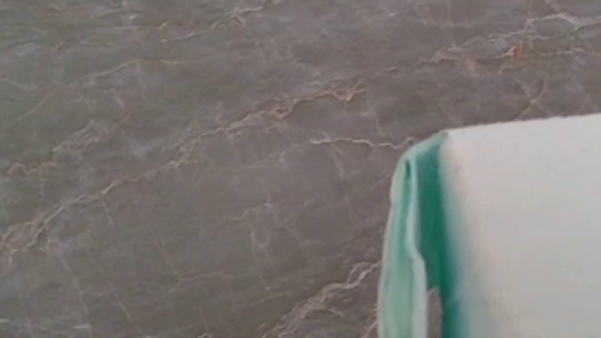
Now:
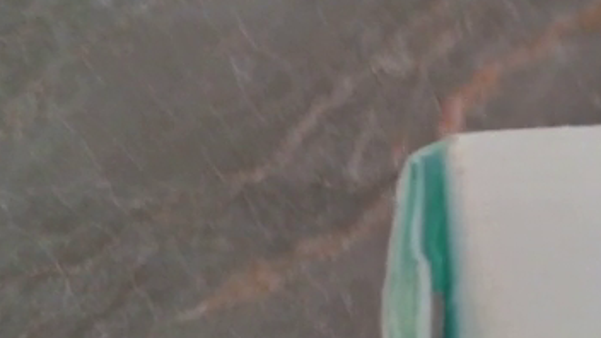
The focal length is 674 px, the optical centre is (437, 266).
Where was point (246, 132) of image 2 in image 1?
[250, 300]
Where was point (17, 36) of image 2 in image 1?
[39, 168]
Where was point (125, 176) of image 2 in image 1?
[110, 323]
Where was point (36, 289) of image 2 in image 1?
out of view
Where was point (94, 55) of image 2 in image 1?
[112, 199]
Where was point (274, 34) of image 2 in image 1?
[297, 213]
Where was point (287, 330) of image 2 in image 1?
out of view
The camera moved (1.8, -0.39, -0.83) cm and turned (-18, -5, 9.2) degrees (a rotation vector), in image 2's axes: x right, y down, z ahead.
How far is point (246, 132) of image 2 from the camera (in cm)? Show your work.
Match in image 1: (250, 300)
Lens distortion: small
Without the rotation = (250, 300) rotated by (18, 5, -9.2) degrees = (299, 112)
Parallax in x = 299 - 246 = 53 px
Pixels from centre = 299 - 437 = -138 px
Depth = (focal length × move right - pixels from centre × move ahead) / parallax = (674 × 1.8 - (-138) × (-0.83)) / 53 = (1213.2 - 114.54) / 53 = 1098.66 / 53 = 20.7 cm
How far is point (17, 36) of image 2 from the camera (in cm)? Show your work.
Match in image 1: (39, 168)
Lens distortion: small
Without the rotation = (39, 168) rotated by (18, 5, -9.2) degrees = (58, 11)
Parallax in x = 58 - 17 = 41 px
Pixels from centre = 58 - 437 = -379 px
Depth = (focal length × move right - pixels from centre × move ahead) / parallax = (674 × 1.8 - (-379) × (-0.83)) / 41 = (1213.2 - 314.57) / 41 = 898.63 / 41 = 21.9 cm
